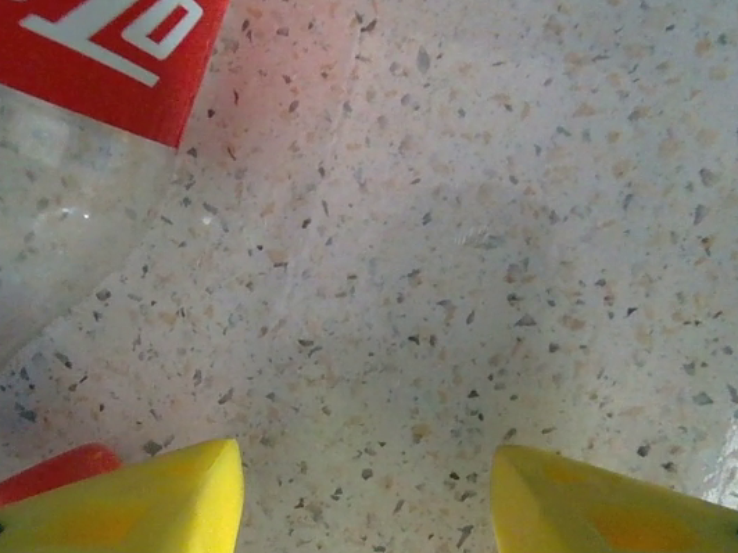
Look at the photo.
camera depth of the red-labelled bottle located at <45, 96> = 6.5 centimeters
sensor-to-point at <640, 412> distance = 10.2 centimeters
the point at <429, 153> z distance from camera = 10.4 centimeters
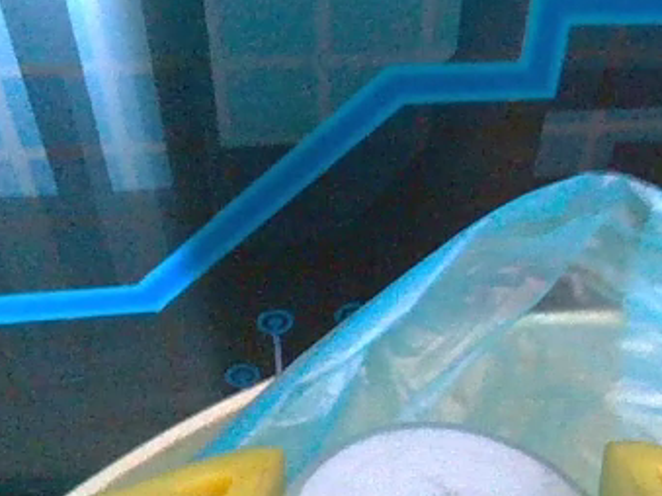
camera depth of the point at <102, 133> = 28.9 centimeters
sensor-to-point at <452, 223> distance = 33.6 centimeters
the point at <122, 217> z distance from camera = 31.7 centimeters
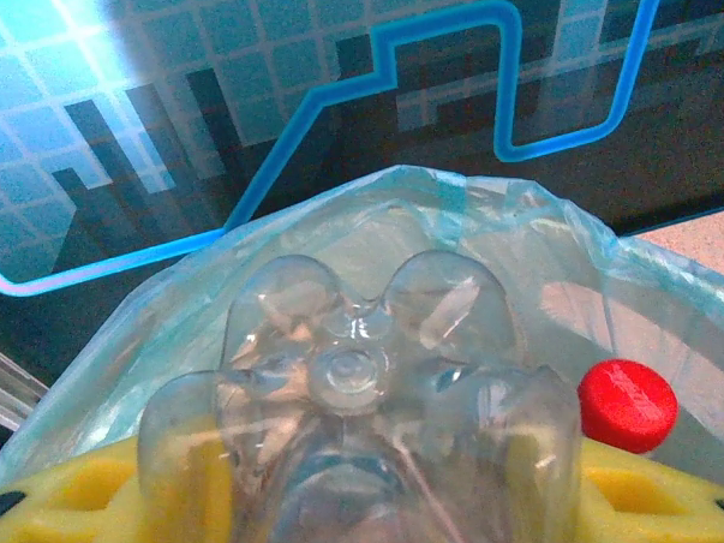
camera depth of the point at <42, 42> = 29.1 centimeters
sensor-to-red cap located at <627, 405> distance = 14.9 centimeters
the point at <153, 292> z distance from camera = 17.3 centimeters
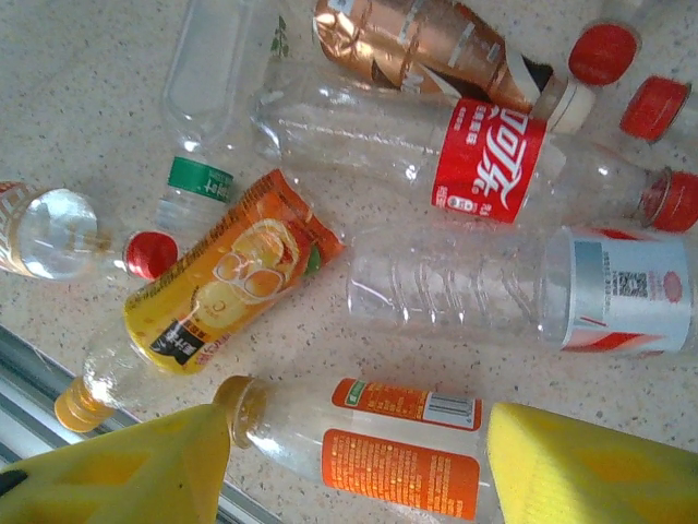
camera depth of the orange-labelled bottle located at <404, 453> = 20.0 centimeters
sensor-to-point at <503, 200> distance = 21.7 centimeters
the red cola bottle located at <480, 158> z distance from camera = 21.1 centimeters
